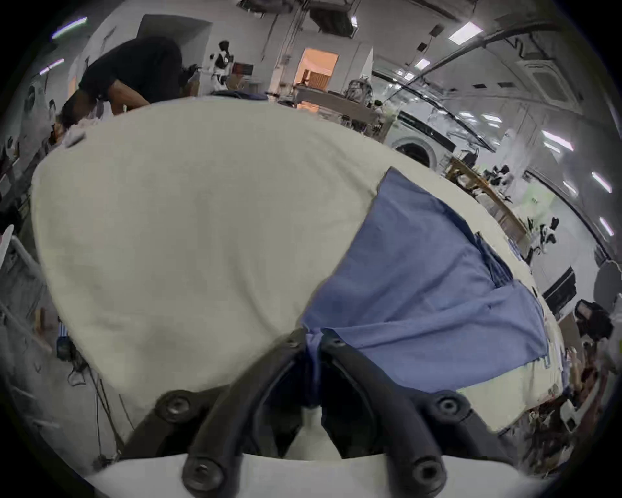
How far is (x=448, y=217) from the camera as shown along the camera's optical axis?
317 mm

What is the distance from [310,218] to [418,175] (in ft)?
1.889

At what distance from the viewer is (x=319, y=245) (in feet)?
0.584

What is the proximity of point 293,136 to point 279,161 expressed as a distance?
161 millimetres

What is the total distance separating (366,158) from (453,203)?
0.372m

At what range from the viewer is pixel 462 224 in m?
0.304

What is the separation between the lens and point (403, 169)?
523 millimetres

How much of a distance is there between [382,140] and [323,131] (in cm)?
110.4

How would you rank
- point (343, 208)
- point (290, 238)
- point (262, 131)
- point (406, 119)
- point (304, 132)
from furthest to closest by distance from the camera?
point (406, 119), point (304, 132), point (262, 131), point (343, 208), point (290, 238)

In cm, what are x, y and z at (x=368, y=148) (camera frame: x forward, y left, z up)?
(54.9, -19.3, 34.3)

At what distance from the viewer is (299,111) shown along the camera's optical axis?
795mm

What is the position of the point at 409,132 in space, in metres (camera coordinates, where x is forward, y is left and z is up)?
(1.159, -0.795, 0.946)

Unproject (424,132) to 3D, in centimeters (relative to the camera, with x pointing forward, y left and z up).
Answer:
(111.2, -91.7, 95.0)

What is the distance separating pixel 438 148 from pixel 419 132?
0.214m

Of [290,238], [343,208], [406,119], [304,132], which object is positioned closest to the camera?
[290,238]

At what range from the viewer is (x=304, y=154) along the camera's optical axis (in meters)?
0.306

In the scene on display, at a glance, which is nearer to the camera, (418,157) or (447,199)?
(447,199)

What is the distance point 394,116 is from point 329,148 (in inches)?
50.46

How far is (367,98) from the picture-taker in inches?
49.46

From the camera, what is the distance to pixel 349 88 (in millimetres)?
1262

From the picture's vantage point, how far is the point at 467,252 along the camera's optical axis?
254 millimetres

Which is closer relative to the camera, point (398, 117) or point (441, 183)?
point (441, 183)

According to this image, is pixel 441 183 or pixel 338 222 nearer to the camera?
pixel 338 222
